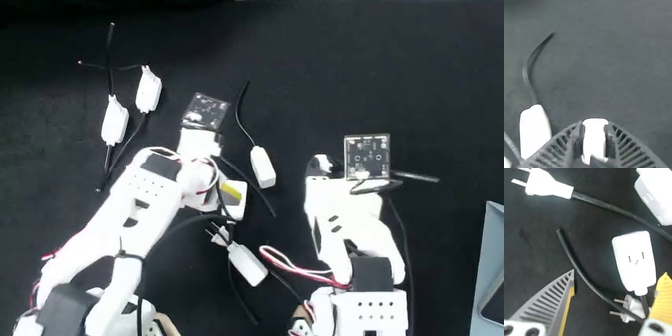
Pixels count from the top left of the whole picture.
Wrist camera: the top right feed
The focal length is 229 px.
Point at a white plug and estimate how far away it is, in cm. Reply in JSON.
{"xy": [594, 133], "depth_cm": 12.0}
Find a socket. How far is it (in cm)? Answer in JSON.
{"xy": [535, 127], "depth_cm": 20.0}
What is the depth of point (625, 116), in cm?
22.6
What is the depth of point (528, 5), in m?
0.31
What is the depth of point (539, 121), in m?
0.20
